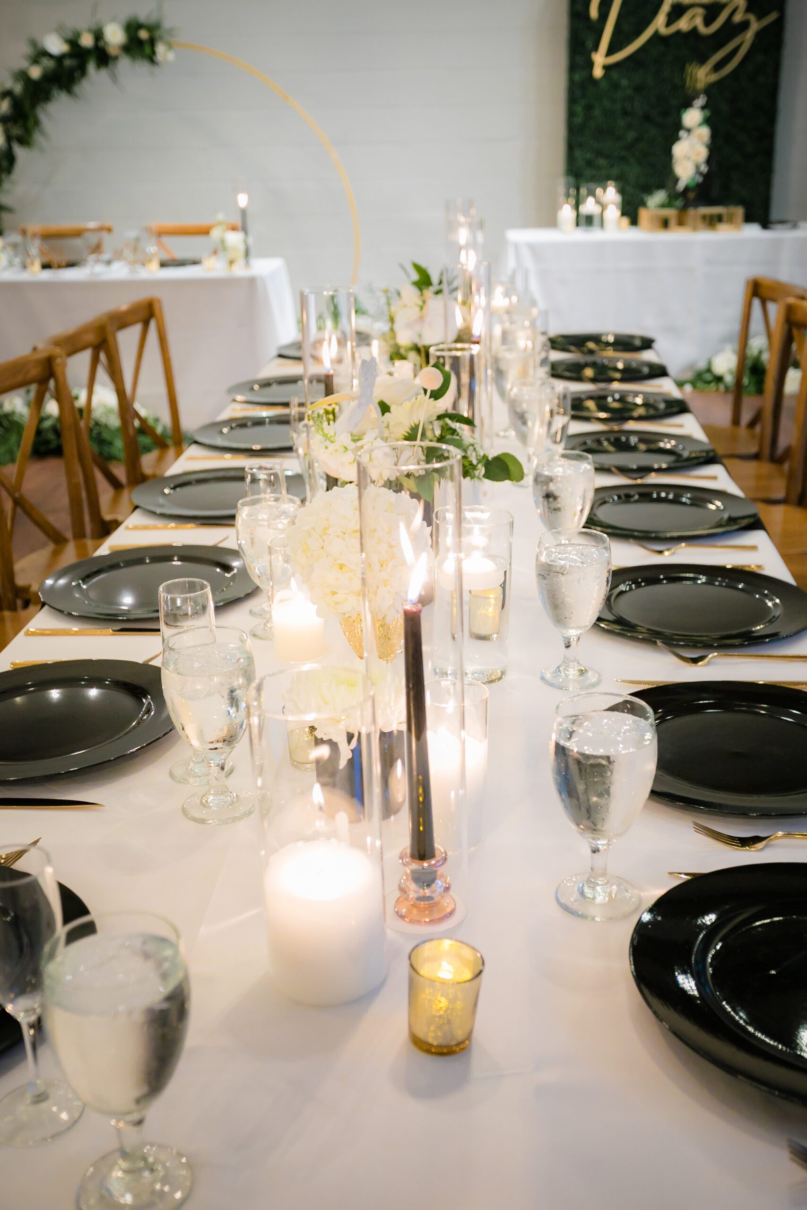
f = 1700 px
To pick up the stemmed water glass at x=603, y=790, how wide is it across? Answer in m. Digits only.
0.08
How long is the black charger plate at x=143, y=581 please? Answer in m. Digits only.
0.27
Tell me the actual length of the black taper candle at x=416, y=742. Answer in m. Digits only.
0.20
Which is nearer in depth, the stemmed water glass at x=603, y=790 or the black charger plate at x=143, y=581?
stemmed water glass
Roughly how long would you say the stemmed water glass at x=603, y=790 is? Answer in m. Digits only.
0.19
